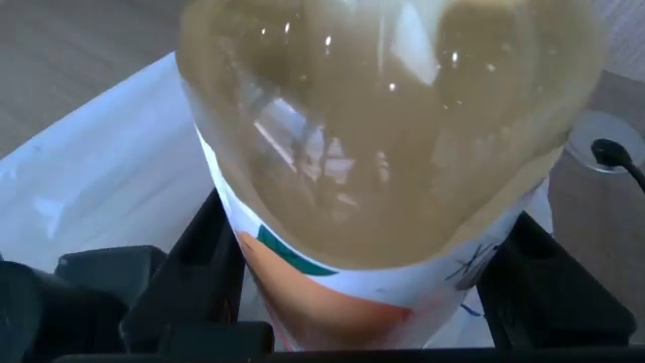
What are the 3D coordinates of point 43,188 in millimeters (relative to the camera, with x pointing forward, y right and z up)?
(241, -206, -5)

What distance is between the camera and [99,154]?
0.254 m

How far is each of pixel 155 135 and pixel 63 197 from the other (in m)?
0.077

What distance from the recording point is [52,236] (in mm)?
219

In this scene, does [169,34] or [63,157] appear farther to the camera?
[169,34]

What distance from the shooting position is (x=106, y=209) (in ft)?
0.747

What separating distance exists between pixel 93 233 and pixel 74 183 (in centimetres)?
5.1

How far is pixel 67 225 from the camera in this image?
0.223m

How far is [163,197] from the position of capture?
23.0 centimetres

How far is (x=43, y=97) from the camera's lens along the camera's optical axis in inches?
11.66

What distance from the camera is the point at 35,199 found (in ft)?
0.773

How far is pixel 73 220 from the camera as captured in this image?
0.737 ft

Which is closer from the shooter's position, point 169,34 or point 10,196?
point 10,196

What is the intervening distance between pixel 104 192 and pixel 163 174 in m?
0.044

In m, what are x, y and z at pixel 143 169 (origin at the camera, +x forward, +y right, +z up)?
(0.243, -0.133, 0.009)

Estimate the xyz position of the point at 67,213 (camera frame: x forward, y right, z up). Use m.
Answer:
(0.228, -0.179, -0.022)

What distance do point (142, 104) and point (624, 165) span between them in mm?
385

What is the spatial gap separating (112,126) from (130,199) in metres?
0.079

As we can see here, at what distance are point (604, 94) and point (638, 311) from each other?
15.8cm

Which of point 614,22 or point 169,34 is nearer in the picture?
point 614,22

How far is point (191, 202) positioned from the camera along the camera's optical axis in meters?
0.228
